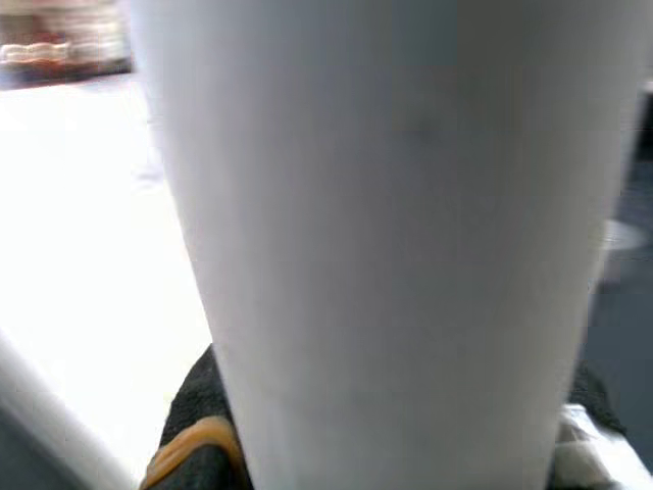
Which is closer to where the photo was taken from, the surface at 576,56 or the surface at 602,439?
The surface at 576,56

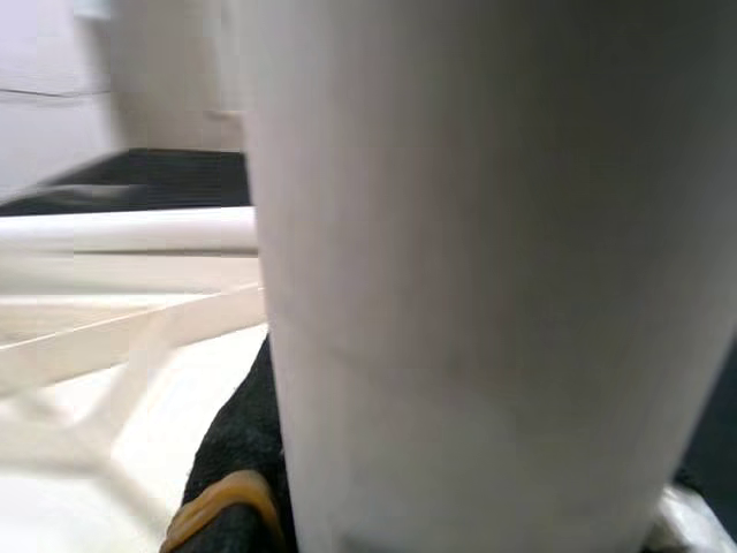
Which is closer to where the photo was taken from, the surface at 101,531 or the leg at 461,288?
The leg at 461,288

